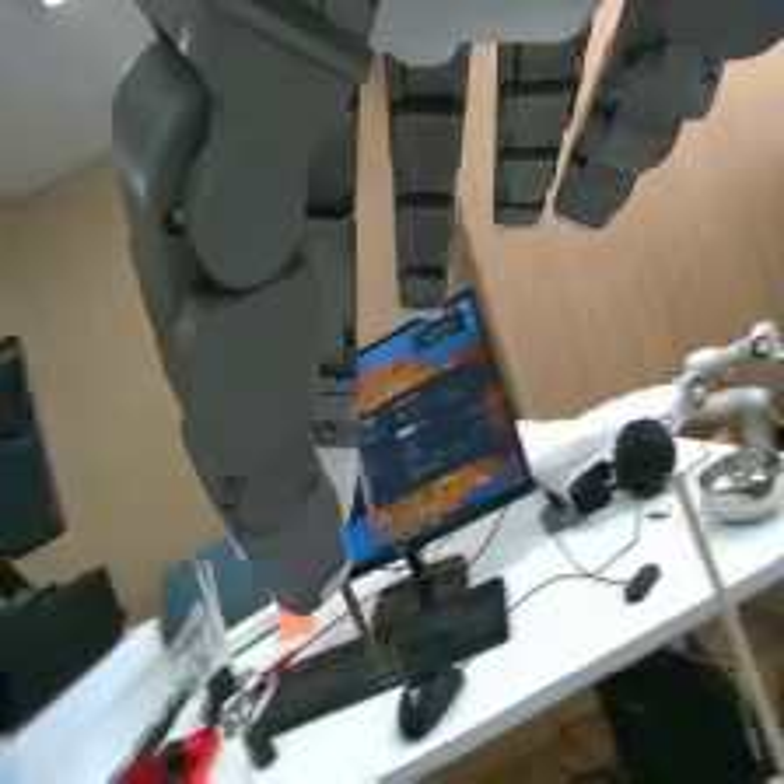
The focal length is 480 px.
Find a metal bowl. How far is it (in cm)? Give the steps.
Position in the image: (747, 484)
Opposite edges: (742, 449), (742, 523)
Apparent span = 523 - 449 = 74 px
Physical span ~ 11.0 cm
Distance from the camera = focal length * physical span / apparent span = 480 * 11.0 / 74 = 71.4 cm
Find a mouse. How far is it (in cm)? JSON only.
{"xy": [425, 698], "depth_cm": 60.8}
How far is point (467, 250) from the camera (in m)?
2.572
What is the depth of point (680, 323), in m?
2.521
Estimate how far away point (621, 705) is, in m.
0.870
